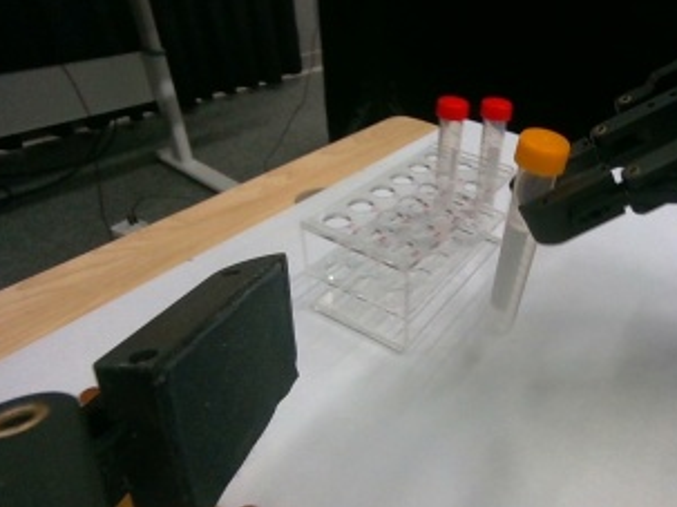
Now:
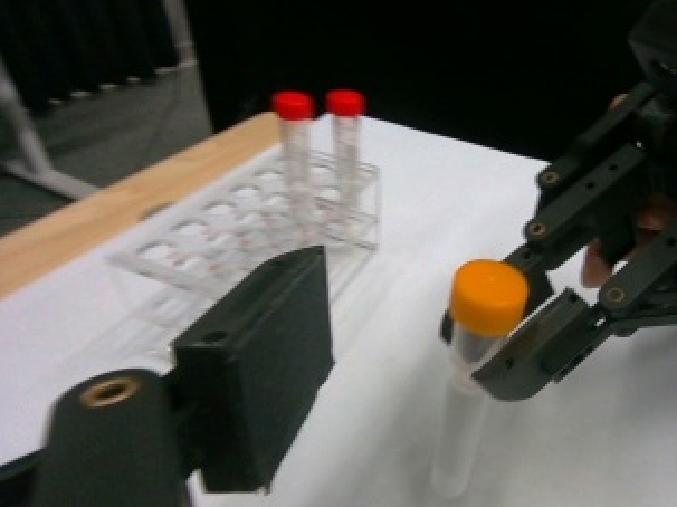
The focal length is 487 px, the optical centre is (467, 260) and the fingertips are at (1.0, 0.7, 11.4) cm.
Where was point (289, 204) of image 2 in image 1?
[436, 194]
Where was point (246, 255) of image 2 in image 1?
[405, 231]
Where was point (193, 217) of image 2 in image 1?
[362, 197]
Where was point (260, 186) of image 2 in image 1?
[413, 176]
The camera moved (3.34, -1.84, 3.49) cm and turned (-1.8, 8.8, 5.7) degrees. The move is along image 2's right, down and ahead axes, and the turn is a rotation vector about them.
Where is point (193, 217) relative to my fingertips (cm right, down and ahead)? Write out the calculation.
In image 1: (362, 197)
Lens distortion: small
Without the rotation = (362, 197) rotated by (1.8, -8.8, -5.7) degrees = (273, 193)
Parallax in x = 273 - 193 = 80 px
Pixels from centre = 273 - 467 = -194 px
Depth = (focal length * move right - pixels from centre * move ahead) / parallax = (487 * 3.34 - (-194) * 3.49) / 80 = (1626.58 - (-677.06)) / 80 = 2303.64 / 80 = 28.8 cm
Right of the camera = (x - centre x) * depth / focal length = (193 - 467) * 28.8 / 487 = -16.2 cm
Down from the camera = (y - centre y) * depth / focal length = (217 - 260) * 28.8 / 487 = -2.5 cm
From the fingertips = (right, down, depth) - fingertips = (-16.2, -2.5, 28.8) - (1.0, 0.7, 11.4) = (-17.2, -3.2, 17.4) cm
Between the fingers? no
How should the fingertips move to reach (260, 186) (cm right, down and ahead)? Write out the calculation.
In image 1: (413, 176)
Lens distortion: small
Without the rotation = (413, 176) rotated by (1.8, -8.8, -5.7) degrees = (326, 167)
Parallax in x = 326 - 260 = 66 px
Pixels from centre = 326 - 467 = -141 px
Depth = (focal length * move right - pixels from centre * move ahead) / parallax = (487 * 3.34 - (-141) * 3.49) / 66 = (1626.58 - (-492.09)) / 66 = 2118.67 / 66 = 32.1 cm
Right of the camera = (x - centre x) * depth / focal length = (260 - 467) * 32.1 / 487 = -13.6 cm
Down from the camera = (y - centre y) * depth / focal length = (186 - 260) * 32.1 / 487 = -4.9 cm
From the fingertips = (right, down, depth) - fingertips = (-13.6, -4.9, 32.1) - (1.0, 0.7, 11.4) = (-14.6, -5.6, 20.7) cm
Between the fingers? no
